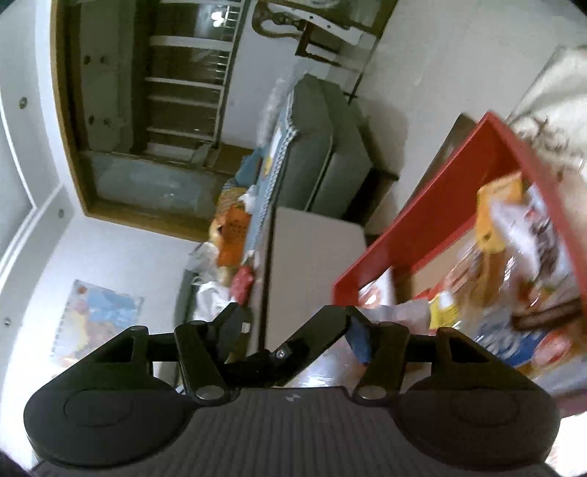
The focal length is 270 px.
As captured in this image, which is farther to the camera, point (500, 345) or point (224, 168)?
point (224, 168)

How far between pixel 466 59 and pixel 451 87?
0.360 feet

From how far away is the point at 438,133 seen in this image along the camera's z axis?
67.9 cm

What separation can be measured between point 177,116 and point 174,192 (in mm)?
1402

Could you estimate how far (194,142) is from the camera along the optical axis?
3.311m

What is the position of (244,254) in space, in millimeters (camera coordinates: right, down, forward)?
(-217, 28, 1230)

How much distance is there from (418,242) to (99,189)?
2989 mm

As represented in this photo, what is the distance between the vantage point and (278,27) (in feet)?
6.737

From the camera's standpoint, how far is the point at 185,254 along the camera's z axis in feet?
8.057

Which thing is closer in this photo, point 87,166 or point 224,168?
point 87,166

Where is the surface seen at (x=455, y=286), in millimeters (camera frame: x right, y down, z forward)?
(132, 31, 192)

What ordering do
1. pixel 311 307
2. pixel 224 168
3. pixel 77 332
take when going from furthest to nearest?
pixel 224 168 → pixel 77 332 → pixel 311 307

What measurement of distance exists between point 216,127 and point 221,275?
2.496 meters

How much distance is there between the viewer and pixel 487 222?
0.160 metres

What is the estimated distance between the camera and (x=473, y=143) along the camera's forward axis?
0.514 feet

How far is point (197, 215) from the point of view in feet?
8.585

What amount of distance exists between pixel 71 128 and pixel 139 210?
3.748 ft

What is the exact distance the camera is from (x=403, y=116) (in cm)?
88.7

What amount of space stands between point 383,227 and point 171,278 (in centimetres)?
198.8

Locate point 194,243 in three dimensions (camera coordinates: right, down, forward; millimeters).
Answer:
(-943, -50, 2550)

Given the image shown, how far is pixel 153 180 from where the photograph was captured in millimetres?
2238

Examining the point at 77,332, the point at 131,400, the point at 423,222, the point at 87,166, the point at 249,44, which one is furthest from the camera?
the point at 249,44

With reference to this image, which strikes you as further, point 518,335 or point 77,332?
point 77,332
